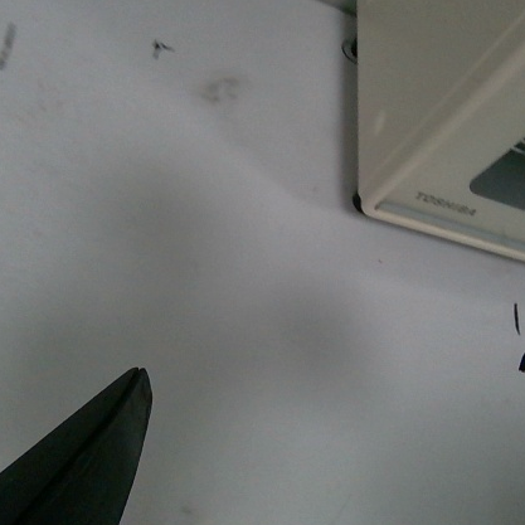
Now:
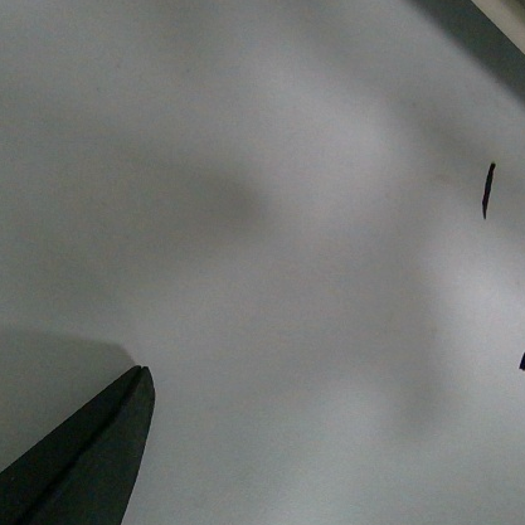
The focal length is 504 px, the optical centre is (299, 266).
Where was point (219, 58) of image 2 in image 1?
[377, 309]
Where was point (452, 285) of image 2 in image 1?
[511, 374]
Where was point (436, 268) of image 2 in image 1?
[499, 368]
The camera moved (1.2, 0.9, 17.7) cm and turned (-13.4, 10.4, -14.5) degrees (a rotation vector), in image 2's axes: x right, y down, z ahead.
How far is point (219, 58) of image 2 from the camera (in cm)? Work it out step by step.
Same point in image 1: (377, 309)
Lens distortion: small
Corrected for the turn = (377, 309) rotated by (13.4, -10.4, 14.5) degrees = (287, 198)
Disparity in y = 198 - 58 = 140 px
Pixels from centre = 198 - 266 = -68 px
Depth = (focal length * move down - pixels from centre * move ahead) / disparity = (504 * 0.9 - (-68) * 17.7) / 140 = (453.6 - (-1203.6)) / 140 = 1657.2 / 140 = 11.8 cm
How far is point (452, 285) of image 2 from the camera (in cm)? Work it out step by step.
Same point in image 1: (511, 374)
Lens distortion: small
Corrected for the turn = (511, 374) rotated by (13.4, -10.4, 14.5) degrees = (390, 287)
Disparity in x = 390 - 452 = -62 px
Pixels from centre = 390 - 299 = 91 px
Depth = (focal length * move right - pixels from centre * move ahead) / disparity = (504 * 1.2 - 91 * 17.7) / (-62) = (604.8 - 1610.7) / (-62) = -1005.9 / (-62) = 16.2 cm
